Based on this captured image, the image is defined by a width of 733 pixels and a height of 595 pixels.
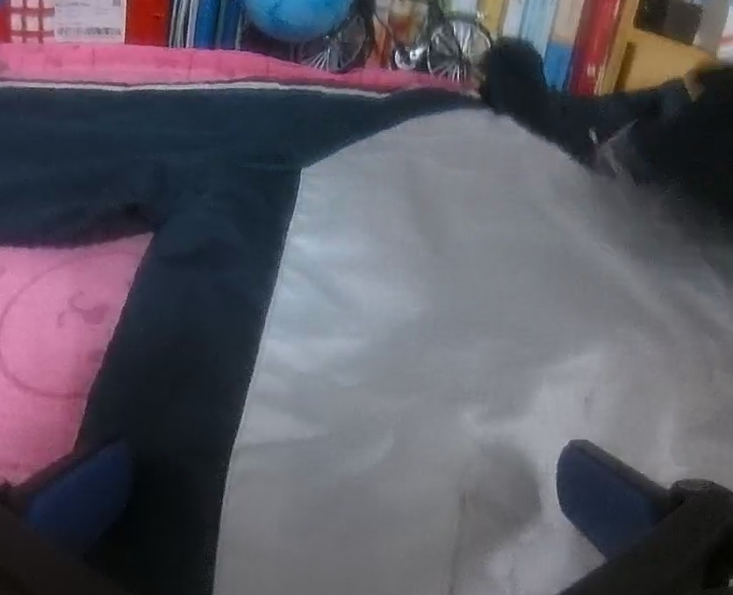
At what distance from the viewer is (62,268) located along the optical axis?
21.2 centimetres

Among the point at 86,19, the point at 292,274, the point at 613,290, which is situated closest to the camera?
the point at 292,274

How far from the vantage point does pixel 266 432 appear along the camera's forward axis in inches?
5.59

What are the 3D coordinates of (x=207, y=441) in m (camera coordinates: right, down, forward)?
(-0.034, 0.031, 0.136)

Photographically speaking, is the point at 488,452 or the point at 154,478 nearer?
the point at 154,478

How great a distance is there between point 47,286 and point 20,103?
0.580ft

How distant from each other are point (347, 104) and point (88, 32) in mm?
227

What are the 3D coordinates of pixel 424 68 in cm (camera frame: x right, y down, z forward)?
(4.6, -17.8, 48.9)

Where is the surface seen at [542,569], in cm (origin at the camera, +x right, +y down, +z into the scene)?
(3.7, 5.7, 12.7)

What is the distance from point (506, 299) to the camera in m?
0.218

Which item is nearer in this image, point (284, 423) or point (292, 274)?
point (284, 423)

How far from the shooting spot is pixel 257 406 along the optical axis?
14.7 centimetres

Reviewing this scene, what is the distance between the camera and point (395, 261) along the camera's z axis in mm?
226

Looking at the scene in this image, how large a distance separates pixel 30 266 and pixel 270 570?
152 millimetres

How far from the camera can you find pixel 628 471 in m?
0.105

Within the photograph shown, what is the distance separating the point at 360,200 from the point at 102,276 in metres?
0.105

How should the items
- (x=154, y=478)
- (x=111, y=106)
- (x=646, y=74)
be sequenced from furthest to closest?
1. (x=646, y=74)
2. (x=111, y=106)
3. (x=154, y=478)

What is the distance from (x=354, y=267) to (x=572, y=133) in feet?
0.796

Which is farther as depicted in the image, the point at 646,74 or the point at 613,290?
the point at 646,74

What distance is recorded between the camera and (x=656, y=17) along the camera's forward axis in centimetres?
48.2

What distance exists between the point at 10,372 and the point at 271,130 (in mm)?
188

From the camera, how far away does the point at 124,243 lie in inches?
9.15

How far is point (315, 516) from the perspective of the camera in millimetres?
127
